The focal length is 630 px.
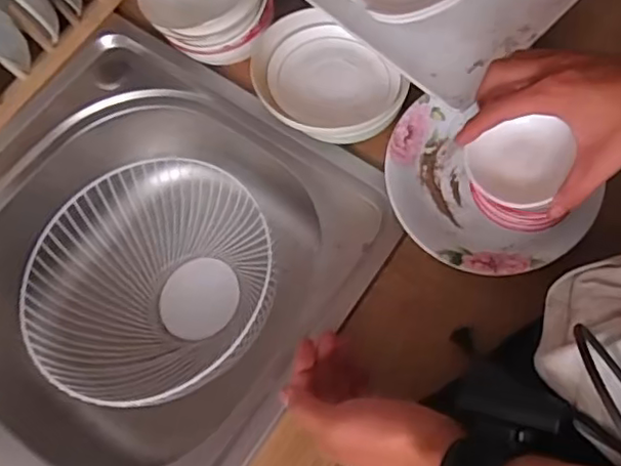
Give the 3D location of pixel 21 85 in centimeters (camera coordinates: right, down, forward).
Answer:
(-28.9, -15.7, 70.5)

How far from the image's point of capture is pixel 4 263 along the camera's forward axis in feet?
2.269

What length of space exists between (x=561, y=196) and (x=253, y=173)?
415 mm

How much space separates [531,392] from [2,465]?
0.452 metres

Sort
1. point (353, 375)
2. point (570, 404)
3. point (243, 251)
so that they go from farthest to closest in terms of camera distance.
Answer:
1. point (243, 251)
2. point (353, 375)
3. point (570, 404)

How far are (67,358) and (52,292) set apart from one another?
0.073 m

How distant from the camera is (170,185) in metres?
0.787

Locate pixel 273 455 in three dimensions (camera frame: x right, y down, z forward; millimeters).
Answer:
(-24, 178, 564)

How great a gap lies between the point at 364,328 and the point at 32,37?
45.7 cm

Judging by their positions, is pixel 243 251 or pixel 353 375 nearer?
pixel 353 375

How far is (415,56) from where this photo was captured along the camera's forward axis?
54.0 centimetres

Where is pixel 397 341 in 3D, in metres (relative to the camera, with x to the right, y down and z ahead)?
(0.077, 0.090, 0.551)

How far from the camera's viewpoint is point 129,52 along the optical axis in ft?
2.374

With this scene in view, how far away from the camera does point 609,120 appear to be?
1.250 ft

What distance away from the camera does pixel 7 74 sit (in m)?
0.695

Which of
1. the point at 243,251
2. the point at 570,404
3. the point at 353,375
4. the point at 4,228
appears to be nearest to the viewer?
the point at 570,404

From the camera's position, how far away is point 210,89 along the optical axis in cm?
68.7

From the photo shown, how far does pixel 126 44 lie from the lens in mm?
729

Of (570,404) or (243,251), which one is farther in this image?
(243,251)

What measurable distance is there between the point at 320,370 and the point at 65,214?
361mm

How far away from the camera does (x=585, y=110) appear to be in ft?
1.268

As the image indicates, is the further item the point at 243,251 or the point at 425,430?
the point at 243,251

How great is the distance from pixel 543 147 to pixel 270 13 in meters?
0.305
